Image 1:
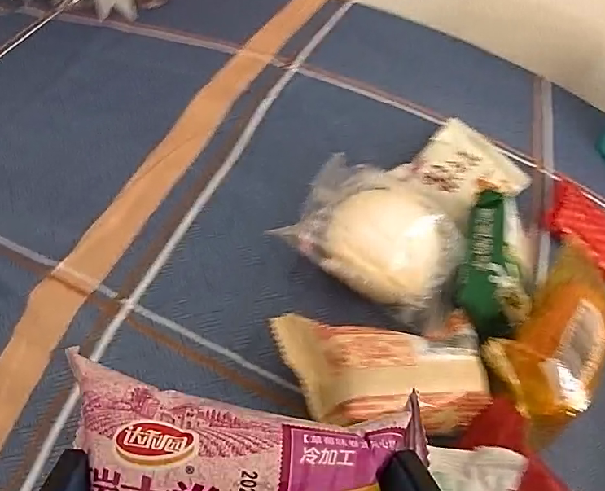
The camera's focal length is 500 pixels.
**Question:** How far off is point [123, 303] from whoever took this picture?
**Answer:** About 22.9 cm

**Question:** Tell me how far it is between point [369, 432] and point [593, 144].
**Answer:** About 39.0 cm

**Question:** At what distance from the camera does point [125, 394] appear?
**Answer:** About 10.4 cm

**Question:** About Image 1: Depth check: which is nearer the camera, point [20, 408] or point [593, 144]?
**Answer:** Point [20, 408]

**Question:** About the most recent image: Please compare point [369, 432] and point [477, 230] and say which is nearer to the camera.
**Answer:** Point [369, 432]

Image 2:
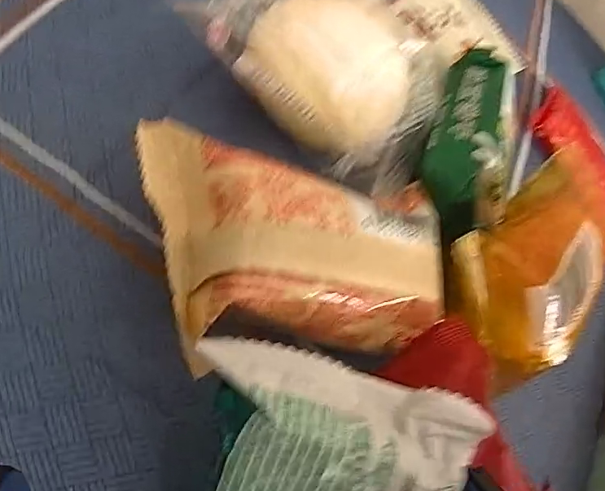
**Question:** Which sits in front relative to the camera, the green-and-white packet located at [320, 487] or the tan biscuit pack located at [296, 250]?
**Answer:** The green-and-white packet

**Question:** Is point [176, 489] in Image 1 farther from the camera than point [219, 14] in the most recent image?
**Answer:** No

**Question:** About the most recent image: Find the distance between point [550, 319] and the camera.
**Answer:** About 13.9 cm

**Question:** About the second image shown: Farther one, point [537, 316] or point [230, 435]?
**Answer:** Point [537, 316]

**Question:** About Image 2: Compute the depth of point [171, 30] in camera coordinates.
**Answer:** About 17.0 cm

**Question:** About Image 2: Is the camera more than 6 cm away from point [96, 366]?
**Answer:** Yes

